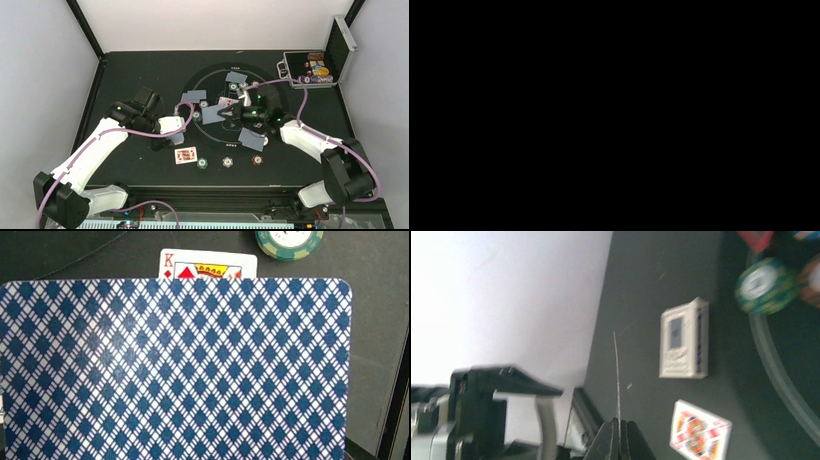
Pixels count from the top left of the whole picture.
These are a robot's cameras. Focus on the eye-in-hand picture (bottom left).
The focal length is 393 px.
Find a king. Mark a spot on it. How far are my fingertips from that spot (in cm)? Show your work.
Where the fingertips would meet: at (182, 448), depth ≈ 9.6 cm
King: at (206, 268), depth ≈ 25.0 cm
Forward = object depth - fingertip depth = 25.0 - 9.6 = 15.4 cm
Right of the fingertips ≈ 1.7 cm
Down from the fingertips ≈ -6.2 cm
Total distance = sqrt(forward^2 + right^2 + down^2) = sqrt(15.4^2 + 1.7^2 + (-6.2)^2) = 16.7 cm
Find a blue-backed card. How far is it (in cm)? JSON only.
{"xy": [174, 410], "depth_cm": 6.9}
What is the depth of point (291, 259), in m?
0.237
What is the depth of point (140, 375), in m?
0.068
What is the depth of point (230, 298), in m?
0.069
